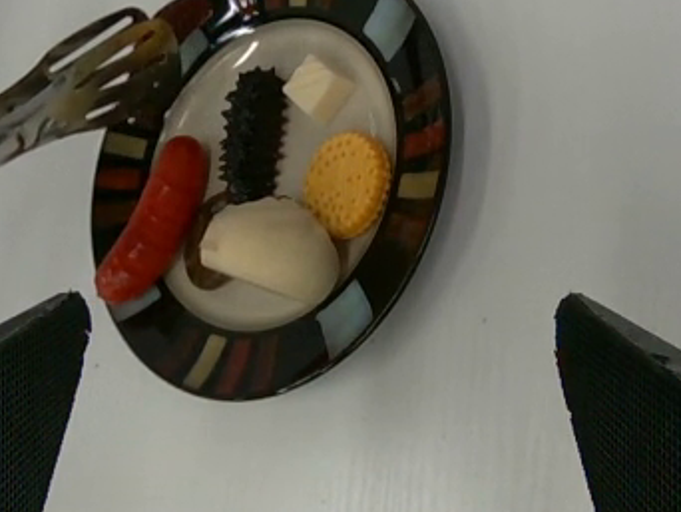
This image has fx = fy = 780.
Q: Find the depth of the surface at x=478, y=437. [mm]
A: about 316 mm
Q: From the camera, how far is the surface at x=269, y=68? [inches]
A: about 15.8 in
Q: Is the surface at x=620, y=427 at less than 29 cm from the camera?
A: yes
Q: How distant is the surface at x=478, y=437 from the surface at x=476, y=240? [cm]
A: about 8.0 cm
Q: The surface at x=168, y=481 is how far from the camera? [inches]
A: about 16.0 in
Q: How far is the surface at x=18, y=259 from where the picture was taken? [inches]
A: about 20.4 in
